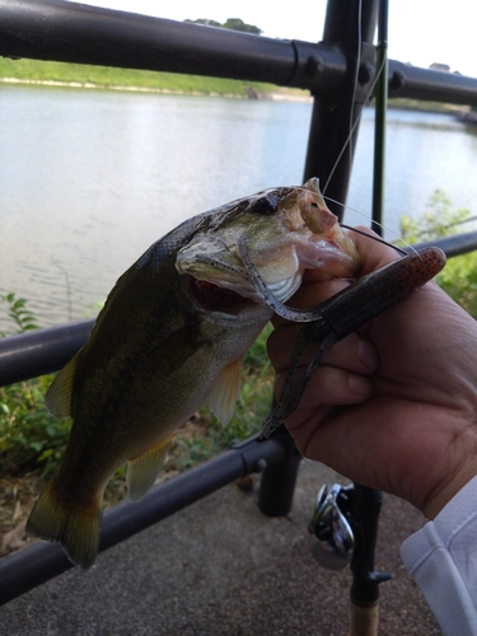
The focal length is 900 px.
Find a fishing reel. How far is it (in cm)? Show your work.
Location: (332, 527)
Edge pixels: (331, 569), (335, 483)
Size in pixels = sqrt((335 - 331)**2 + (569 - 483)**2) = 86 px
Actual size ~ 8.5 cm
Distance from the camera = focal length * actual size / size in pixels = 900 * 8.5 / 86 = 89.0 cm
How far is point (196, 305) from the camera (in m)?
0.618
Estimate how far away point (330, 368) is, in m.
0.650
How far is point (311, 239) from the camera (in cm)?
60.0
